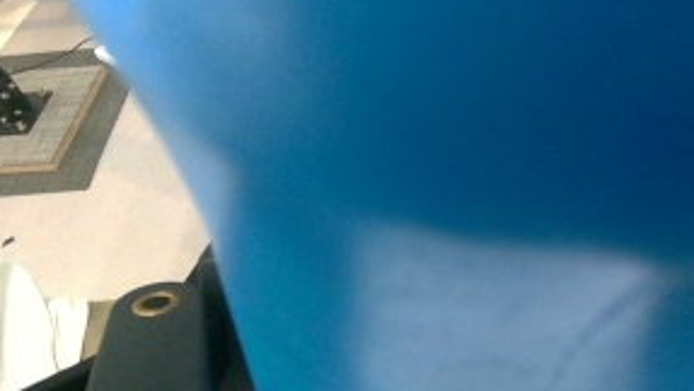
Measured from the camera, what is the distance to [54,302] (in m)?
0.412

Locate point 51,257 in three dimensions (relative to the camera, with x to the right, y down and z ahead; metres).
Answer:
(-0.633, 0.132, 1.172)

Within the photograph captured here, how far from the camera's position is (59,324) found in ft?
1.292

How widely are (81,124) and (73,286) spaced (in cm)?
52.8

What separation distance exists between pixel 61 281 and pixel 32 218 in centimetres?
21.6

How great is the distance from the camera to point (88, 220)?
122.7 centimetres

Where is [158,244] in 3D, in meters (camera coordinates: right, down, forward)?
(-0.405, 0.106, 1.164)

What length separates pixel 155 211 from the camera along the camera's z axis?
1.224m

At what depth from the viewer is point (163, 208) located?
4.021 ft

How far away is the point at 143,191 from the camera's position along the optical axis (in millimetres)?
1269

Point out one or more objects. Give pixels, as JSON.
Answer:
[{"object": "bottle", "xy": [496, 131]}]

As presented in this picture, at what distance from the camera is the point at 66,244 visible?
119.0 cm

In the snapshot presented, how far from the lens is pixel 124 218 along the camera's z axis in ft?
4.001
